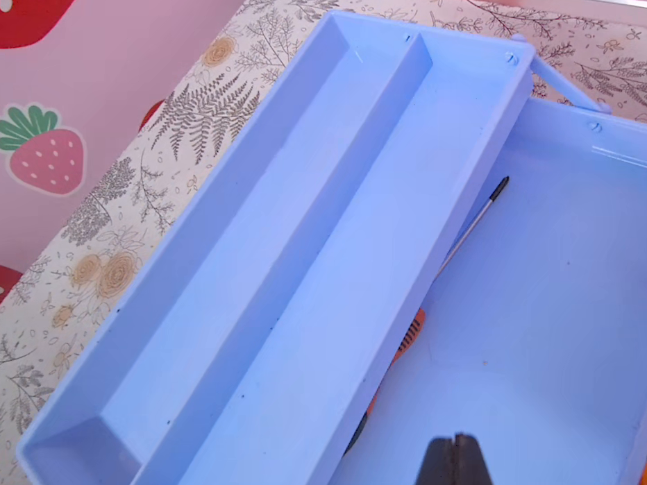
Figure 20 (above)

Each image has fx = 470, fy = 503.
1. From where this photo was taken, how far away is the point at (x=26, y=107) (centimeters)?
55.0
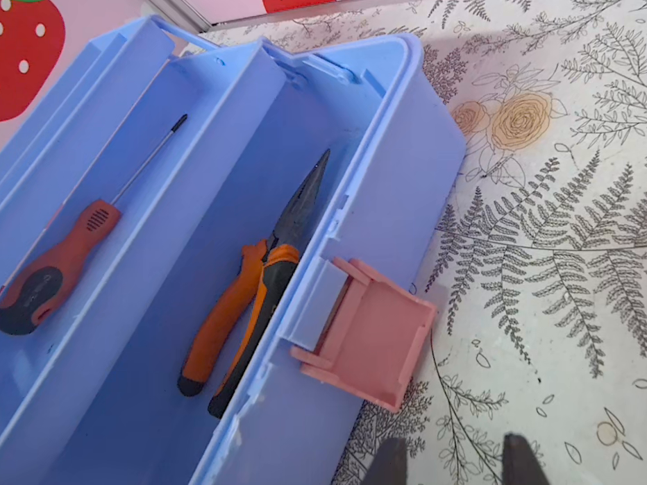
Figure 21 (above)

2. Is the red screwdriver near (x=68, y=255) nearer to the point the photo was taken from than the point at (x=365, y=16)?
yes
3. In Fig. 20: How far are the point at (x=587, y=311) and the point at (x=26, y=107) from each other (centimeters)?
56.3
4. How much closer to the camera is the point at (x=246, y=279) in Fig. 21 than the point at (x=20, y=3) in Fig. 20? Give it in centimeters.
18.8
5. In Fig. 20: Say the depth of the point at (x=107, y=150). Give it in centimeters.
61.3
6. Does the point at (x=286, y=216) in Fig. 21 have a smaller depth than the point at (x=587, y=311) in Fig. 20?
no
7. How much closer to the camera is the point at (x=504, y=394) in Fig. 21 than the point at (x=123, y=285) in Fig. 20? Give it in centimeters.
27.1
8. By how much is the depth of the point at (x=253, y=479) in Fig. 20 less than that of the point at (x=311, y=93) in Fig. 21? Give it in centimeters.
12.5
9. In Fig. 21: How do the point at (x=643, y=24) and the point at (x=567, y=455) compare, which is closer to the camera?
point at (x=567, y=455)
